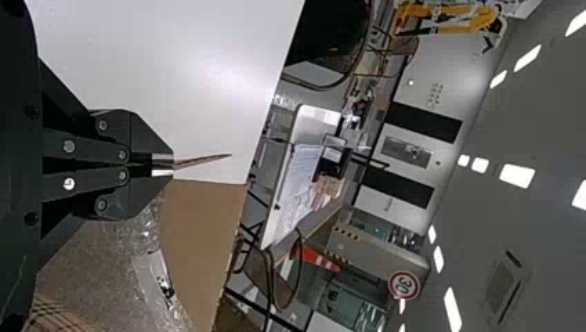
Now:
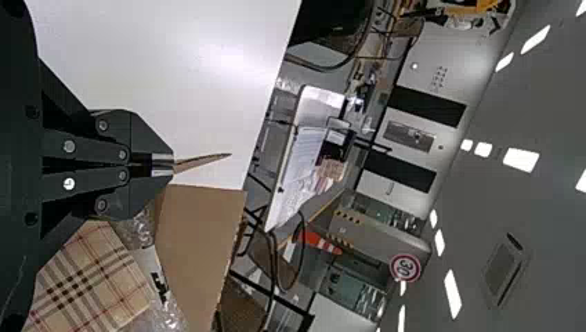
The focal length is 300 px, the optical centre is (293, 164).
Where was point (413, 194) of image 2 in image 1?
[412, 210]
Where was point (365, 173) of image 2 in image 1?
[363, 189]
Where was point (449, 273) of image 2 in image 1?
[449, 290]
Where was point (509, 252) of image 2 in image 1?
[508, 269]
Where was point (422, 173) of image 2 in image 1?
[420, 189]
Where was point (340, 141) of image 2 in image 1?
[336, 158]
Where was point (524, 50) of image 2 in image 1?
[517, 68]
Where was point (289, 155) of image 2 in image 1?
[285, 172]
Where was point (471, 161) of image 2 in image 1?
[469, 176]
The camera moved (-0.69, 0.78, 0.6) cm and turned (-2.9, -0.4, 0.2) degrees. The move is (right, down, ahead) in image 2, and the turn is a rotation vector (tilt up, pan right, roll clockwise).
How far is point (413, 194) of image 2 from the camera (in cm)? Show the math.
Same point in image 1: (412, 210)
Lens distortion: small
With the camera's turn undone = (412, 210) rotated by (2.9, 0.4, -0.2) degrees = (414, 194)
Parallax in x = 414 - 413 = 1 px, too small to triangulate
Depth by eye ~ 946.0 cm
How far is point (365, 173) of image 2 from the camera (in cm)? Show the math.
Same point in image 1: (363, 189)
Lens distortion: small
With the camera's turn undone = (363, 189) rotated by (2.9, 0.4, -0.2) degrees = (365, 174)
Parallax in y = 174 - 173 = 1 px, too small to triangulate
Depth by eye ~ 990.6 cm
